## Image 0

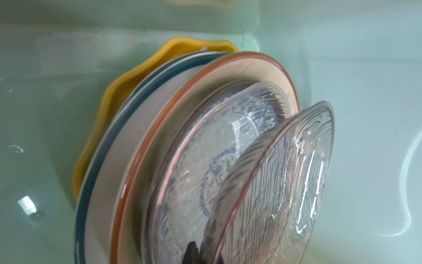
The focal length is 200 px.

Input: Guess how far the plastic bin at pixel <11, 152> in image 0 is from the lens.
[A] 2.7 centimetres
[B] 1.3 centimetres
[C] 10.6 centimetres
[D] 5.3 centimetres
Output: [C]
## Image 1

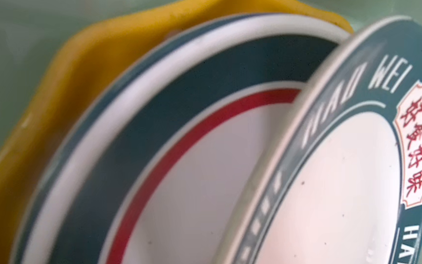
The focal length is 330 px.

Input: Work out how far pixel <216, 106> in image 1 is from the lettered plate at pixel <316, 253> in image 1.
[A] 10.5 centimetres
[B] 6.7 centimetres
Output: [B]
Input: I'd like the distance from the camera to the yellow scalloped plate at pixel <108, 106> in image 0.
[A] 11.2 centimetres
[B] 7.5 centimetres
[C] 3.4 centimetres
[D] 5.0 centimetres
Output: [A]
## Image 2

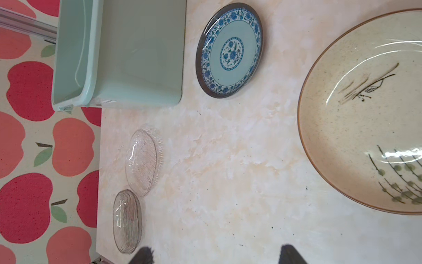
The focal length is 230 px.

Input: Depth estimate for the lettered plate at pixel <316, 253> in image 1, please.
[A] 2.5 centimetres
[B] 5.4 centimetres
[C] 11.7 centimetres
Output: [C]
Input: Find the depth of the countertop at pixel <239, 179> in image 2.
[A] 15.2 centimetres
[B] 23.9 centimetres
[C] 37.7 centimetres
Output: [C]
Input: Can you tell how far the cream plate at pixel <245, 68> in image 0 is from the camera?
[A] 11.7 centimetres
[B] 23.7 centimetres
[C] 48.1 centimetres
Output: [A]
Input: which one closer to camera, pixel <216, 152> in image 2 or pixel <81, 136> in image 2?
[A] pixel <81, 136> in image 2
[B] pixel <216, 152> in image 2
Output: [B]
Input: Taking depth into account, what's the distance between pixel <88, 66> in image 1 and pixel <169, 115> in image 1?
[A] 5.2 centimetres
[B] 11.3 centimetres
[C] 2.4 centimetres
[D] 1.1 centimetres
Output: [C]
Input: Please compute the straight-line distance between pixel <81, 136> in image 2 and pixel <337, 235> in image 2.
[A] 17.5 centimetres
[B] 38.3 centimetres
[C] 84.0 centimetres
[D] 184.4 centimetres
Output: [C]
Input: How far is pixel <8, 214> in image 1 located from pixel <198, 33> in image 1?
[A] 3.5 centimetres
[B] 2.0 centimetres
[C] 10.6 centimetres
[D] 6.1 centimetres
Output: [D]
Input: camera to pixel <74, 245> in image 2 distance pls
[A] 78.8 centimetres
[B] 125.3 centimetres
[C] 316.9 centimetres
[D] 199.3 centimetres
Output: [A]
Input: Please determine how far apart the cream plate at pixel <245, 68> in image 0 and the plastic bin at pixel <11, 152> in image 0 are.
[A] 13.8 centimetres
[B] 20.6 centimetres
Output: [A]
